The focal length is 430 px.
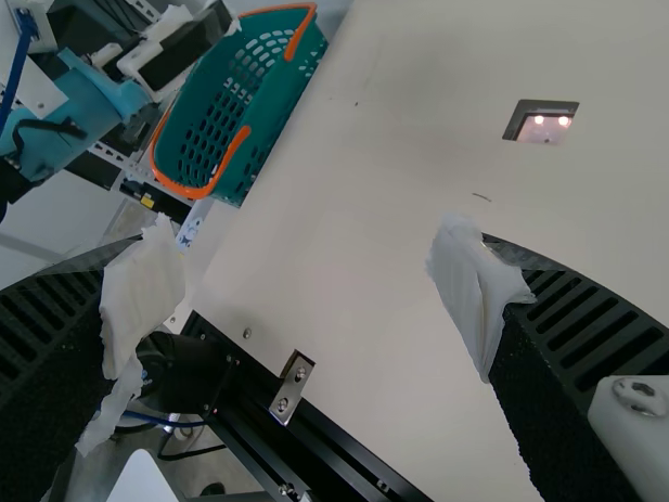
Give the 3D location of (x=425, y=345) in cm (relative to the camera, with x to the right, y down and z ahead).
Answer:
(9.0, 9.4, 42.4)

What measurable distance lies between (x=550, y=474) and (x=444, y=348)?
0.359 m

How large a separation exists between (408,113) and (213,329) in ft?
1.325

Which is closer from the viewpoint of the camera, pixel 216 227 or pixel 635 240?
pixel 635 240

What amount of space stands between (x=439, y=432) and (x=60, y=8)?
1.259 meters

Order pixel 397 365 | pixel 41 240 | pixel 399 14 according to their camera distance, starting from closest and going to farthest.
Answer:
pixel 397 365 → pixel 399 14 → pixel 41 240

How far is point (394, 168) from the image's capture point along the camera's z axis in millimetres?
528

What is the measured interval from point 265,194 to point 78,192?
86.19 inches

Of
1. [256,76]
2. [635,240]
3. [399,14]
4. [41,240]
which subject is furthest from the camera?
[41,240]

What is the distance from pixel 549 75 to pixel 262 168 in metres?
0.421

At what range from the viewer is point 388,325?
1.493 feet

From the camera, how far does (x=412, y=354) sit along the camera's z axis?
0.428 metres

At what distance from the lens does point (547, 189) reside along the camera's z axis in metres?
0.410

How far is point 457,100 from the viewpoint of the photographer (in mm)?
510

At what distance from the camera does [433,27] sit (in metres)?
0.579

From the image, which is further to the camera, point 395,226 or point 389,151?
point 389,151

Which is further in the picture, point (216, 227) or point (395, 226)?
point (216, 227)

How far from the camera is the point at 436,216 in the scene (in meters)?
0.468

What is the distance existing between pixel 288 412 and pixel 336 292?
151 millimetres

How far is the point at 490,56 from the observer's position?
0.505 meters

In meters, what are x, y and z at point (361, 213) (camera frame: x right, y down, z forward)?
(0.034, -0.047, 0.533)

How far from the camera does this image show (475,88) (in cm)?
50.1

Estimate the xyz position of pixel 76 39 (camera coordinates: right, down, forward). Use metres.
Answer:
(-0.633, -0.518, 1.025)
